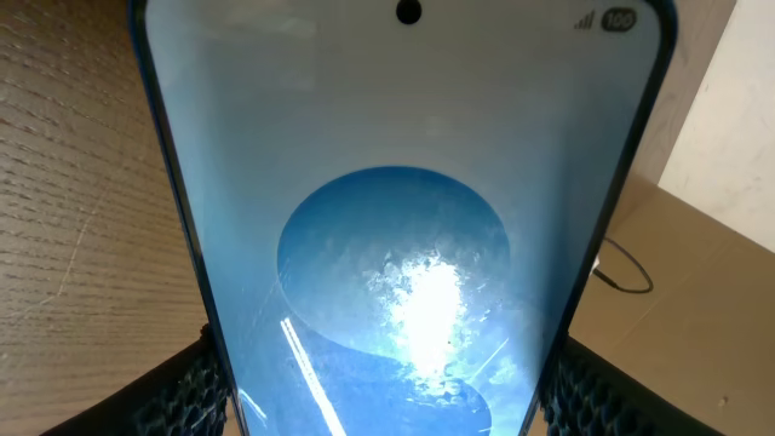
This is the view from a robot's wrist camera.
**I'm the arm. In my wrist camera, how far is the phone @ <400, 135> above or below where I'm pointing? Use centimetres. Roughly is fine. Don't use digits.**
Five centimetres up.

